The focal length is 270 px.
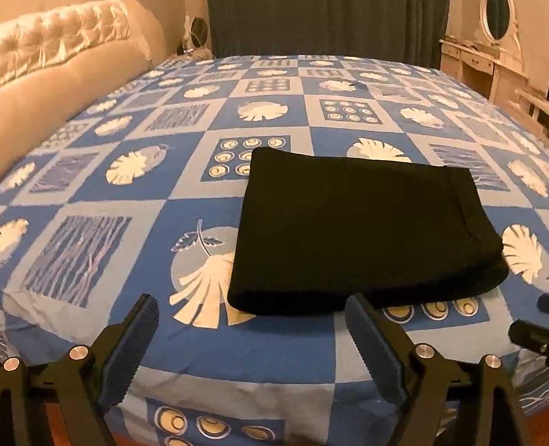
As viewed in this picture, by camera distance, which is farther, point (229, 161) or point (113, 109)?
point (113, 109)

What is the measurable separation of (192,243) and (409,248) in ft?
0.785

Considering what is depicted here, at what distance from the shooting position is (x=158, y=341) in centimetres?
21.5

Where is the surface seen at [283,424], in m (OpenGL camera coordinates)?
(0.012, -0.179, -0.189)

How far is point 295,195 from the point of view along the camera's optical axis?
11.59 inches

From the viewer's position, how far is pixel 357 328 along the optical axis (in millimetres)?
102

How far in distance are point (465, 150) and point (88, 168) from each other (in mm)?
844

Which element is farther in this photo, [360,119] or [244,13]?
[244,13]

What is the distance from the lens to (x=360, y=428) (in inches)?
6.98

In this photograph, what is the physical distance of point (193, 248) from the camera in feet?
0.991

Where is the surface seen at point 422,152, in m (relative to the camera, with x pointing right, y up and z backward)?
(0.300, 0.140, -0.466)

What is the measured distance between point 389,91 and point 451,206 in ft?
2.293

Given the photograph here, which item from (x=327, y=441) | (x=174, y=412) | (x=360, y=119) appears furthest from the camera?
(x=360, y=119)

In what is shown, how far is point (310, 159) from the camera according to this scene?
345 millimetres

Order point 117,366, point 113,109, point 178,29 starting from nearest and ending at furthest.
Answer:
point 117,366
point 113,109
point 178,29

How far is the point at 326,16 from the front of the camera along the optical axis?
217.2 cm

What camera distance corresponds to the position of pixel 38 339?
21.0 centimetres

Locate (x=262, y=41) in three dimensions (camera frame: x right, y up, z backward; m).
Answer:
(-0.087, 1.945, -2.404)

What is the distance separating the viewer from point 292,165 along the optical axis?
0.341 m

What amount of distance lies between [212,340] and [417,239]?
0.218 meters

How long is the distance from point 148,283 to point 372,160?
31.2 cm

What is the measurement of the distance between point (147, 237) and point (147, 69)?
4.598ft
